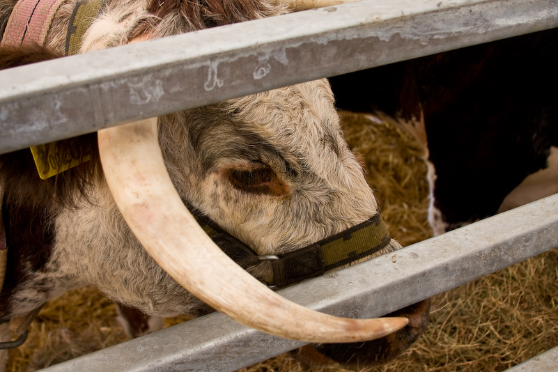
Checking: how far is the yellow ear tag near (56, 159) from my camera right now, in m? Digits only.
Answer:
0.705
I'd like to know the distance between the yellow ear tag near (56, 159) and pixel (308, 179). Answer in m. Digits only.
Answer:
0.279
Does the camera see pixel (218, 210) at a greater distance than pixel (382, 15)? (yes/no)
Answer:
yes
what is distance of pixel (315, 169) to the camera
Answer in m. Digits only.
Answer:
0.818
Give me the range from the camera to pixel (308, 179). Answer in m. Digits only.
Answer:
0.822
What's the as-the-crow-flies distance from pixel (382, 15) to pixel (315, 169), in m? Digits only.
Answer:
0.250
